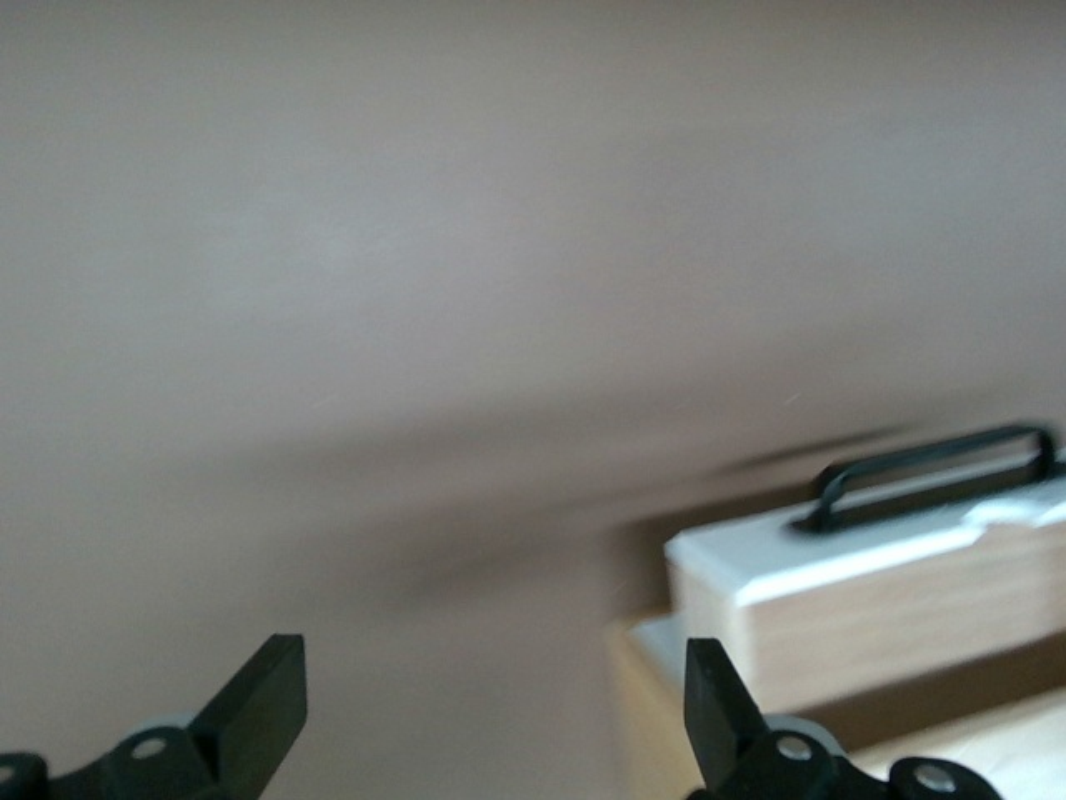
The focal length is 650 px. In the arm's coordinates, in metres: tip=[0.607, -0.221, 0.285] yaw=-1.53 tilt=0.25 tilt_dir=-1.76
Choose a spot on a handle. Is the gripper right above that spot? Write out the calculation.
Handle: at (830, 484)
Going straight down, the gripper lands at: (421, 439)
Error right in the image ≈ 0.218 m
Error up in the image ≈ -0.014 m
Image right, in the arm's axes = (cos(yaw), sin(yaw)) = (cos(-1.53), sin(-1.53)) = (0.041, -0.999)
Image up, in the arm's axes = (-sin(yaw), cos(yaw)) = (0.999, 0.041)
Move = error right × image right + error up × image up = 0.218 × (0.041, -0.999) + (-0.014) × (0.999, 0.041) = (-0.005, -0.218) m
Goal = tip + move = (0.607, -0.221) + (-0.005, -0.218) = (0.602, -0.439) m
Distance to move = √((-0.005)² + (-0.218)²) = 0.218 m
Lined up (within 0.02 m)? 0.218 ≥ 0.02, so no
